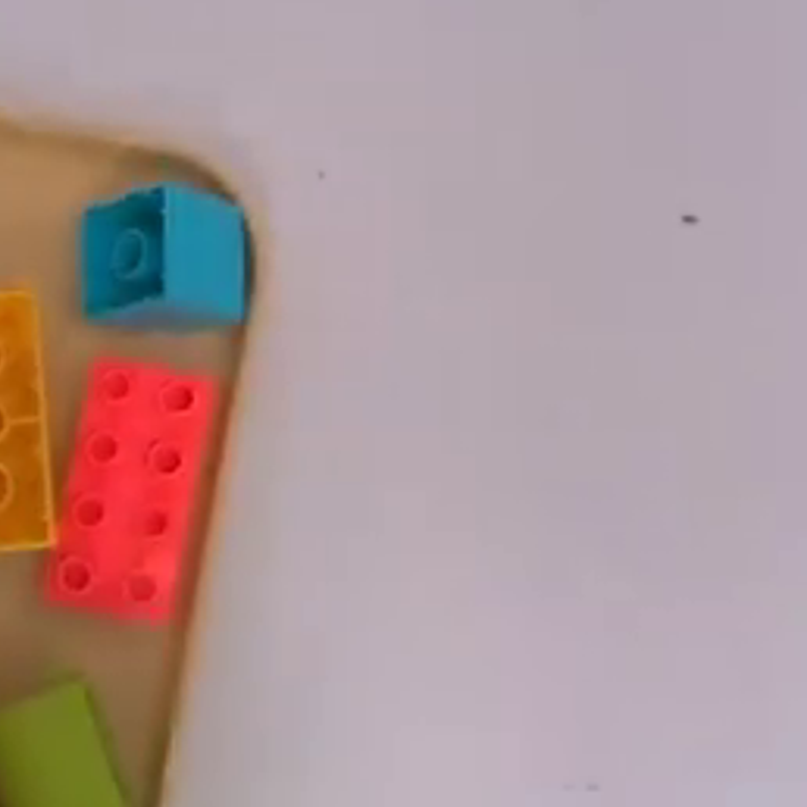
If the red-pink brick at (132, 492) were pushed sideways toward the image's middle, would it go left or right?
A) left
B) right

B

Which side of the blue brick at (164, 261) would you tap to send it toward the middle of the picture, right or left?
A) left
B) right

A

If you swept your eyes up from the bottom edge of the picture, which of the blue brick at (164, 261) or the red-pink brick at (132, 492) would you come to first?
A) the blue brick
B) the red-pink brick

B

